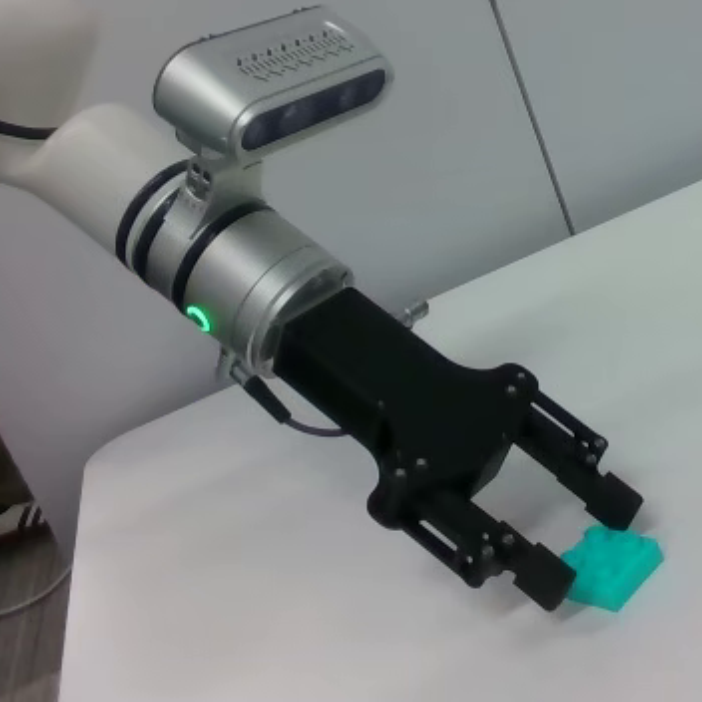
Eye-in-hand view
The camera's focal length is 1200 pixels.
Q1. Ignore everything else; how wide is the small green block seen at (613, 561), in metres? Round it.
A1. Roughly 0.03 m.

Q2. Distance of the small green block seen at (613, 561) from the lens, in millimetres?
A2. Roughly 462 mm.

